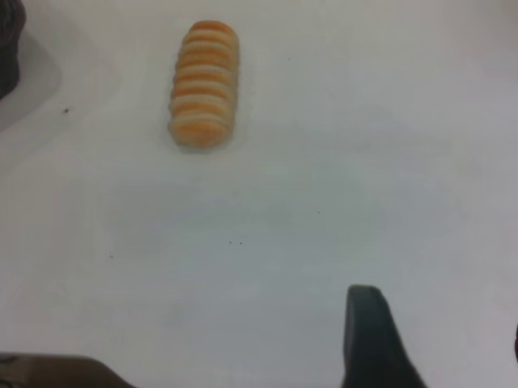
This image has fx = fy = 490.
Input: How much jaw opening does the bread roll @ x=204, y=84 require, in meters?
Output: 0.064 meters
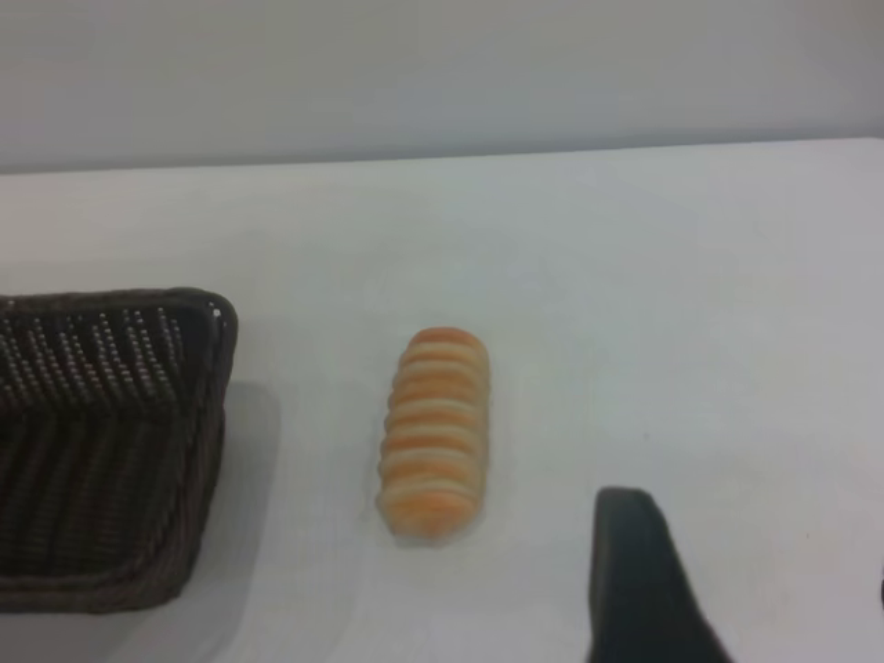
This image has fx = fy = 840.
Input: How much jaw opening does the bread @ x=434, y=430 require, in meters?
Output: 0.064 meters
